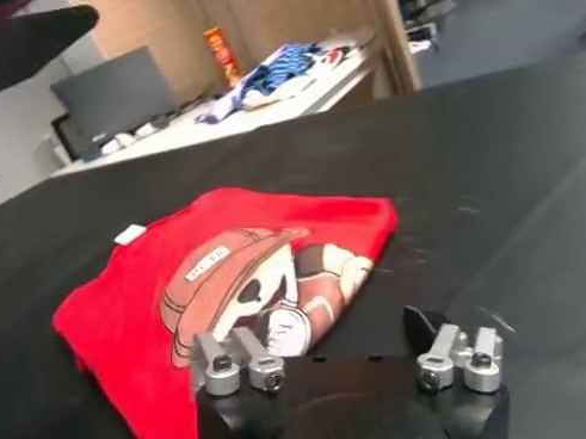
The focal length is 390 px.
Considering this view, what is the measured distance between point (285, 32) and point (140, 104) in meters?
0.60

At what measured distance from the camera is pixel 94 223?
68.4cm

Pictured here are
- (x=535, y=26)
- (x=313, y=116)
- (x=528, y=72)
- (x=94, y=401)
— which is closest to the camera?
(x=94, y=401)

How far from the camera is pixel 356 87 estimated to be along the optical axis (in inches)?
47.41

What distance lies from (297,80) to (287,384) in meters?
0.83

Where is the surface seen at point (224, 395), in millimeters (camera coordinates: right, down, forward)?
(-24, 63, 142)

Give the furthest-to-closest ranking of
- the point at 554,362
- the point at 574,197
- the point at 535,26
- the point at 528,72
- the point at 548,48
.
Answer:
the point at 535,26
the point at 548,48
the point at 528,72
the point at 574,197
the point at 554,362

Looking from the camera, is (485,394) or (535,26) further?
(535,26)

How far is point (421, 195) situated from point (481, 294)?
0.426 ft

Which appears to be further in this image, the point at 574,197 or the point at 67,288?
the point at 67,288

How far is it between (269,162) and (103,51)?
1.66 metres

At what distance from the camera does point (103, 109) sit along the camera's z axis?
1459 mm

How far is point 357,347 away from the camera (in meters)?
0.22

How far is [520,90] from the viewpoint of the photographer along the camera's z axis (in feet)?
1.33

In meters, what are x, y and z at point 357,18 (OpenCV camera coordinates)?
(0.223, -0.689, 1.339)

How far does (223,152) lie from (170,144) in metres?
0.39

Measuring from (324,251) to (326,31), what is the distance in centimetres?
133.0

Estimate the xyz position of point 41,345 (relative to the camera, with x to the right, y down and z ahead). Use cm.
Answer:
(-24.2, 12.2, 39.1)

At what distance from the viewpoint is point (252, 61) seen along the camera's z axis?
1555mm

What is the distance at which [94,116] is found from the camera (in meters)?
1.46

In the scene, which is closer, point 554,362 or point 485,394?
point 485,394

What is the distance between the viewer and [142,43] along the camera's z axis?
1.84 meters

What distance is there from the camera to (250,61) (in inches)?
61.38
